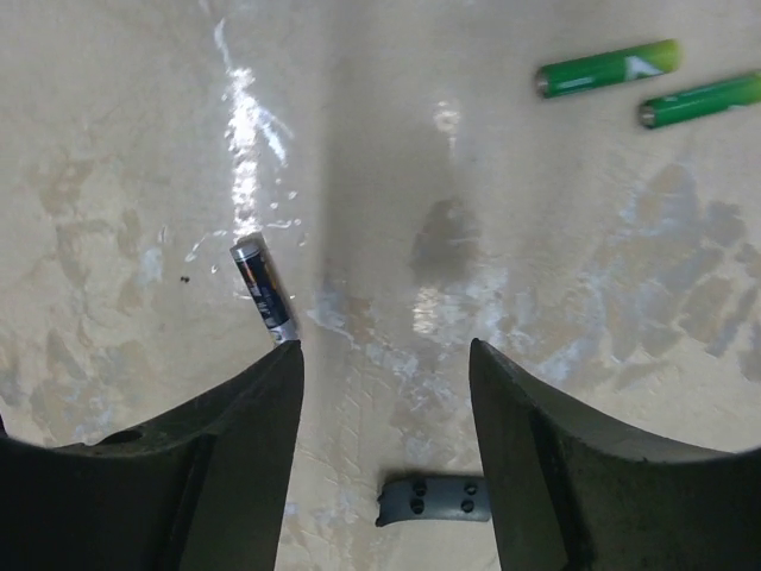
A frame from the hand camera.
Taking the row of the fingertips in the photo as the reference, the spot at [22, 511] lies below it.
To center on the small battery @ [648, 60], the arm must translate right.
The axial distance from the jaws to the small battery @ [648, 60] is 6.9cm.
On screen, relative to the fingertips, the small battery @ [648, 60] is higher.
